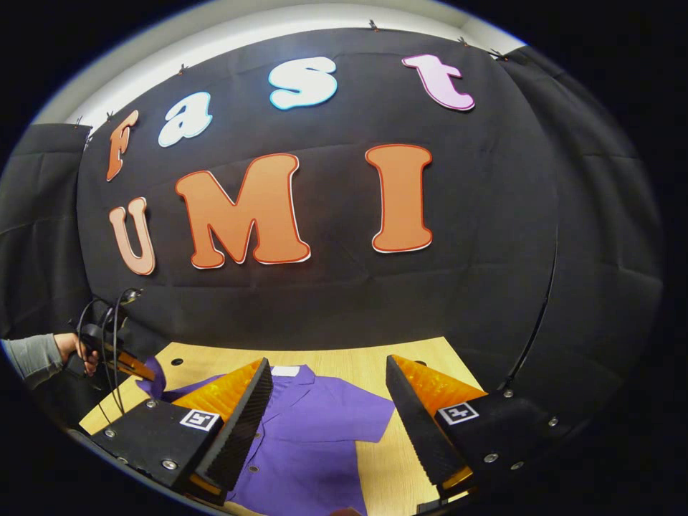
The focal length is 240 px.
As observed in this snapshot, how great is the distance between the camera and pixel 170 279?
1.926 feet

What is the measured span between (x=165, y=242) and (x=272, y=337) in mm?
497

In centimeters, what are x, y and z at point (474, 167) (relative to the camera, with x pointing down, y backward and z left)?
(-27.1, -49.7, -35.1)

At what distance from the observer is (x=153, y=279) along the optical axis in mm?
583

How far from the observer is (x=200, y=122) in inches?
17.41

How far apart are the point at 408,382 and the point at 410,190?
500 mm

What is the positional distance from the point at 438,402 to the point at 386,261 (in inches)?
20.37

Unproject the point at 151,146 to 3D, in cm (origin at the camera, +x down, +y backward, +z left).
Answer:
(-41.7, -45.1, 59.5)

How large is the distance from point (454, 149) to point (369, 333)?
66.1cm

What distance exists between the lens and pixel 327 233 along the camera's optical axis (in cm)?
55.2

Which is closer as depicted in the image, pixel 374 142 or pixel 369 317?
pixel 374 142

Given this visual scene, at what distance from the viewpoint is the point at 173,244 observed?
21.60 inches

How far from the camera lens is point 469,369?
0.737 metres

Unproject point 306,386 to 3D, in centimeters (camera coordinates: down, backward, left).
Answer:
(40.0, -53.3, 9.4)

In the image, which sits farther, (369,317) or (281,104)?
(369,317)

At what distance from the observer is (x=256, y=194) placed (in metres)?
0.504

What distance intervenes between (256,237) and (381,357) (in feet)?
1.852

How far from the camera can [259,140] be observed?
0.466m

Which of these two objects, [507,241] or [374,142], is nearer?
[374,142]

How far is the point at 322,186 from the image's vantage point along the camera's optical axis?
0.509 m

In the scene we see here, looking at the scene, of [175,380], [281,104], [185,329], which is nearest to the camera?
[281,104]

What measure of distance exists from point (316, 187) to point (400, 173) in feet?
0.660

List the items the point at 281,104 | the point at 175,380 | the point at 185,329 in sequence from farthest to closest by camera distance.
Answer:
the point at 185,329 → the point at 175,380 → the point at 281,104
